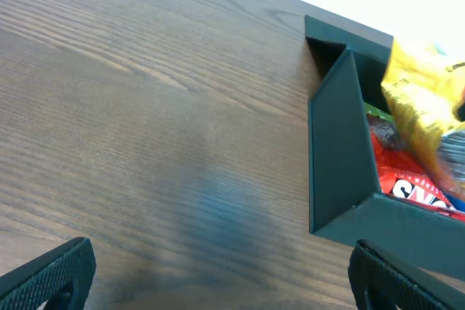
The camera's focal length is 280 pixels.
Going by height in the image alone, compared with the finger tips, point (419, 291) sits lower.
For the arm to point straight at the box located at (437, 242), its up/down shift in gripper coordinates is 3.2 in down.
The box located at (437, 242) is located 8.2 in from the end effector's fingertips.
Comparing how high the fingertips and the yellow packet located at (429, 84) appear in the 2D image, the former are lower.
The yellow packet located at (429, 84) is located 8.3 in from the end effector's fingertips.
